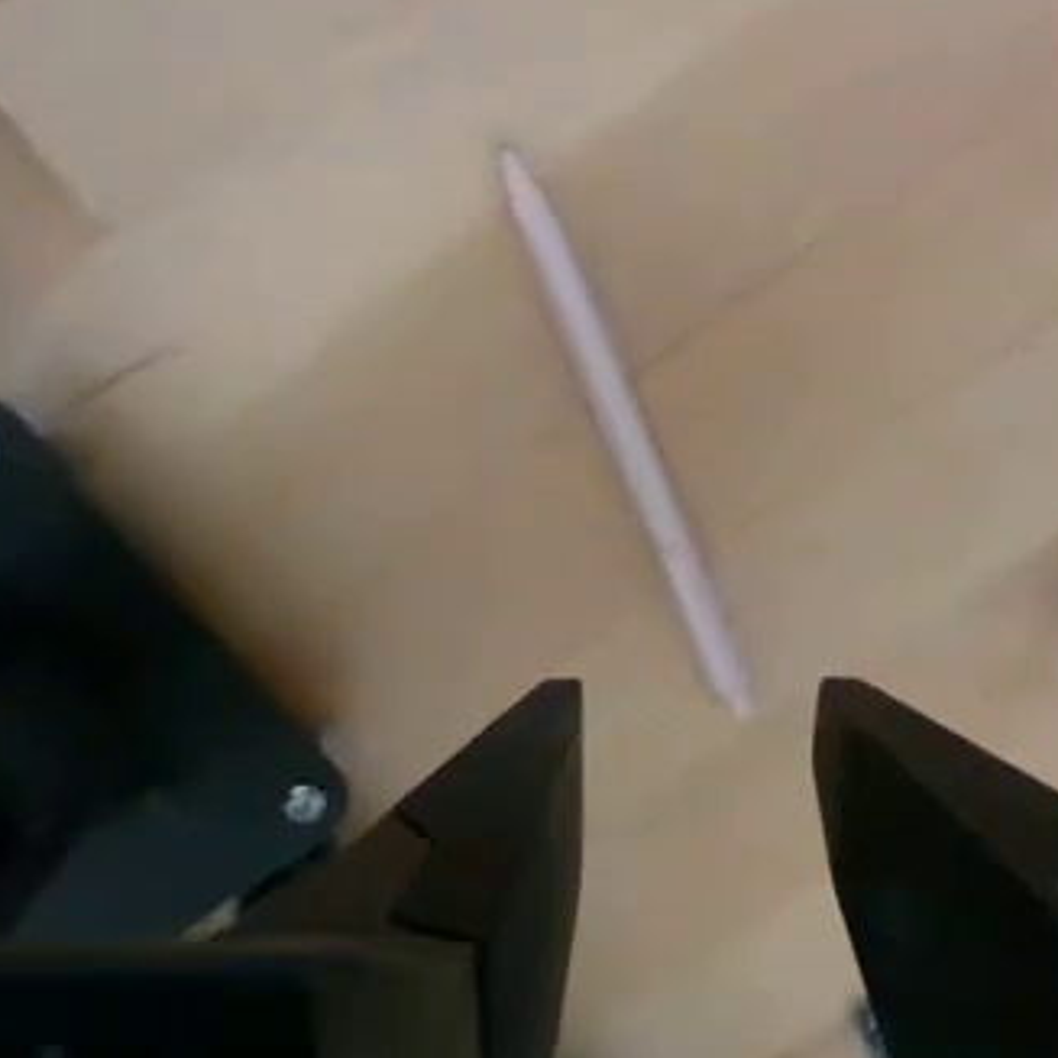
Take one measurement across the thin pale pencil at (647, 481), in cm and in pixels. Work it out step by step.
Actual span ~ 14.9 cm
Opposite edges: (508, 147), (745, 717)
Apparent span = sqrt((745 - 508)**2 + (717 - 147)**2) = 617 px
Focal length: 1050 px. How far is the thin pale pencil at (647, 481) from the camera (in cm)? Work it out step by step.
Depth = focal length * actual span / apparent span = 1050 * 14.9 / 617 = 25.4 cm
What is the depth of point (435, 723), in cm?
26.8
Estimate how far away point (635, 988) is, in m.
0.30
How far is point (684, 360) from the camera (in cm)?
24.1
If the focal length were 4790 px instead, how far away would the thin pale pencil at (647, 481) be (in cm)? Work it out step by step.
Depth = focal length * actual span / apparent span = 4790 * 14.9 / 617 = 115.7 cm
